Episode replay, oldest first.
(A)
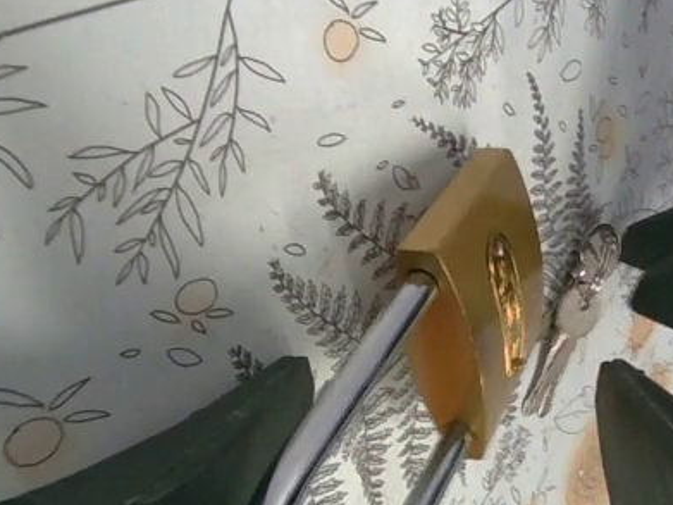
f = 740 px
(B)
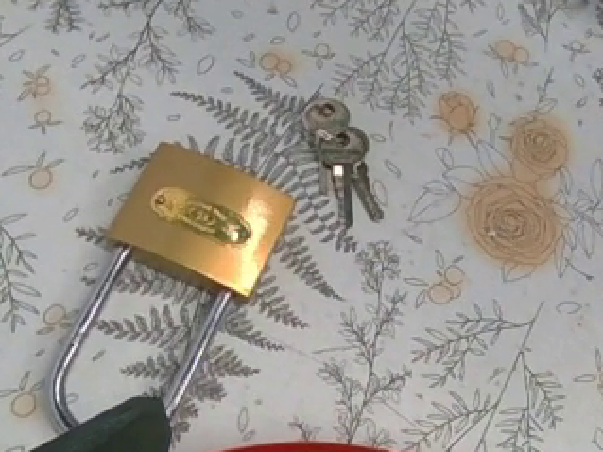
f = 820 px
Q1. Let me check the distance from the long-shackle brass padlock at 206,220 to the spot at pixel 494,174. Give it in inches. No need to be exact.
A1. 5

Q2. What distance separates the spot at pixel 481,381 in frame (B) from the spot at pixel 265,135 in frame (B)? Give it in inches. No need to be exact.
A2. 5

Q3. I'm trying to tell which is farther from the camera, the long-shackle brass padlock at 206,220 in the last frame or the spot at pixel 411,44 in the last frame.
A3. spot at pixel 411,44 in the last frame

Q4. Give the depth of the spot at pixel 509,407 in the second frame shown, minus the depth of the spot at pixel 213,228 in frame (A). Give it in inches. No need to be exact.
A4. 7

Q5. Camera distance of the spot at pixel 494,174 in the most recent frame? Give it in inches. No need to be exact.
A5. 14

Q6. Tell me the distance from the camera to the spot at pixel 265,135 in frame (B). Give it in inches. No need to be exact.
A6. 14

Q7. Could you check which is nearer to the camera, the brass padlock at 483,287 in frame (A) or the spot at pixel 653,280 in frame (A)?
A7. brass padlock at 483,287 in frame (A)

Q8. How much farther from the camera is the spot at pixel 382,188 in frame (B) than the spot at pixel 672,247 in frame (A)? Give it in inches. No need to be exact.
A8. 5

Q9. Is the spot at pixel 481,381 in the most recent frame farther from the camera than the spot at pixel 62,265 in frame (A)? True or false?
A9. true

